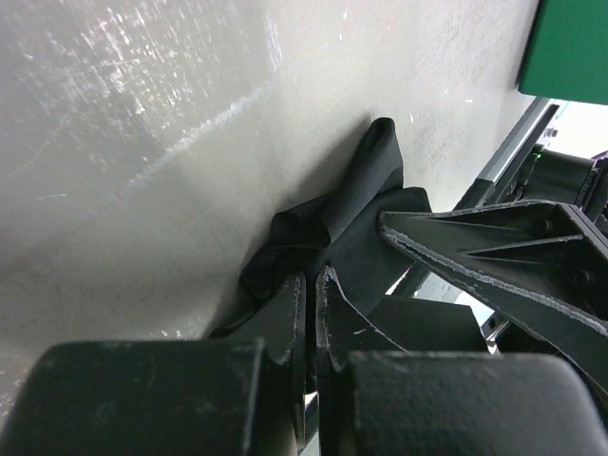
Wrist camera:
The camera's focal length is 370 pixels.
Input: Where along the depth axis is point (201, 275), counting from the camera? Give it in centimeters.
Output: 11.8 cm
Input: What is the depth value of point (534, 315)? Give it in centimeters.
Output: 13.1 cm
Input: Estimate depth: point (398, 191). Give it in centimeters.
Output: 16.9 cm
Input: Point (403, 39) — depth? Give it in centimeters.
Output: 15.5 cm
